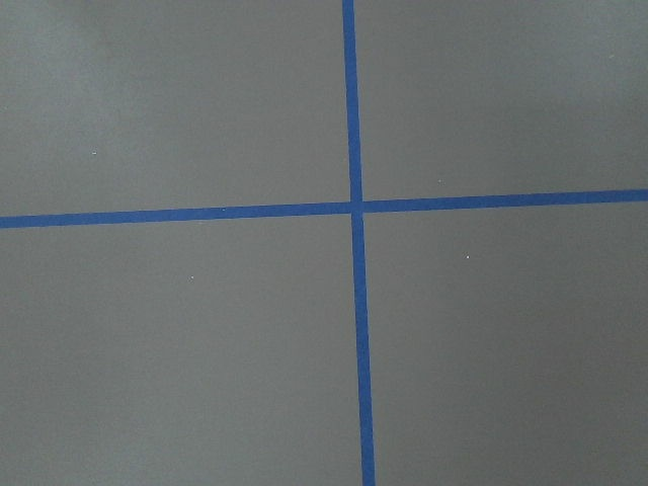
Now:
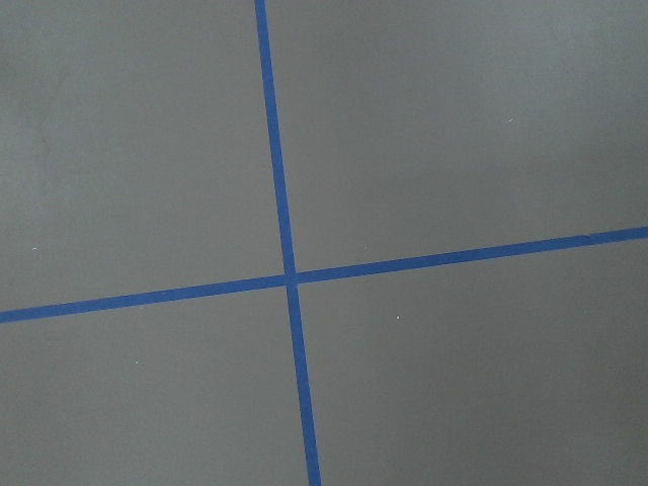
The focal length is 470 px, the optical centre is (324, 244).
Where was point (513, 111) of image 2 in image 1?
[616, 46]
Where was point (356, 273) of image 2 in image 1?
[427, 207]
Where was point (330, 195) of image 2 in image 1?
[406, 122]
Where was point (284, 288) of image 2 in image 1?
[349, 215]
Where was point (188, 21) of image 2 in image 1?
out of view
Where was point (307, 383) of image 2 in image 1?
[365, 315]
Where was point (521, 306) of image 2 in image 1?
[602, 257]
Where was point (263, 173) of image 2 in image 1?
[336, 93]
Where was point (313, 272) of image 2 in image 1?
[381, 202]
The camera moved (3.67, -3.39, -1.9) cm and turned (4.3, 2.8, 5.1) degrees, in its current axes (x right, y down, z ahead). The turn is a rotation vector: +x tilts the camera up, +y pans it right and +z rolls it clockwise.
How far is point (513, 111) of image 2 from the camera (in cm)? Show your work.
Same point in image 1: (616, 46)
Lens distortion: small
Corrected for the turn = (616, 46) rotated by (-4.3, -2.8, -5.1) degrees = (561, 69)
Parallax in x = 561 - 513 = 48 px
Pixels from centre = 561 - 324 = 237 px
Depth = (focal length * move right - pixels from centre * move ahead) / parallax = (470 * 3.67 - 237 * (-1.9)) / 48 = (1724.9 - (-450.3)) / 48 = 2175.2 / 48 = 45.3 cm
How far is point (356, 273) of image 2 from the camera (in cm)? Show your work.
Same point in image 1: (427, 207)
Lens distortion: small
Corrected for the turn = (427, 207) rotated by (-4.3, -2.8, -5.1) degrees = (401, 235)
Parallax in x = 401 - 356 = 45 px
Pixels from centre = 401 - 324 = 77 px
Depth = (focal length * move right - pixels from centre * move ahead) / parallax = (470 * 3.67 - 77 * (-1.9)) / 45 = (1724.9 - (-146.3)) / 45 = 1871.2 / 45 = 41.6 cm
